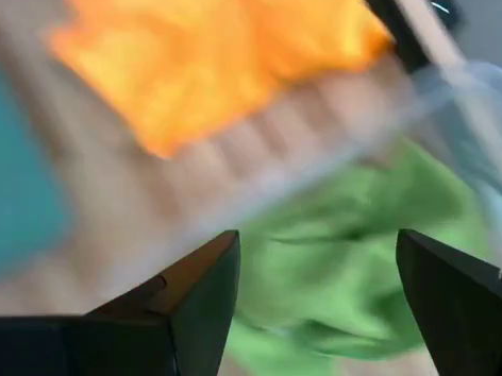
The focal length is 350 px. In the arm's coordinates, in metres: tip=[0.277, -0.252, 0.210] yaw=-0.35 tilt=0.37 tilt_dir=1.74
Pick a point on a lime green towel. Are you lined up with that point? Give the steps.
Lime green towel: pixel (357, 271)
Spot straight below the gripper: (343, 201)
Error right in the picture ~ 0.011 m
Error up in the picture ~ -0.047 m
Picture right, in the arm's axes = (cos(yaw), sin(yaw)) = (cos(-0.35), sin(-0.35)) = (0.939, -0.343)
Picture up, in the arm's axes = (-sin(yaw), cos(yaw)) = (0.343, 0.939)
Move = error right * picture right + error up * picture up = 0.011 * (0.939, -0.343) + (-0.047) * (0.343, 0.939) = (-0.006, -0.048) m
Goal = tip + move = (0.277, -0.252) + (-0.006, -0.048) = (0.271, -0.300) m
Length of the move = sqrt((-0.006)**2 + (-0.048)**2) = 0.048 m
Lined up (within 0.02 m)? 0.048 >= 0.02, so no
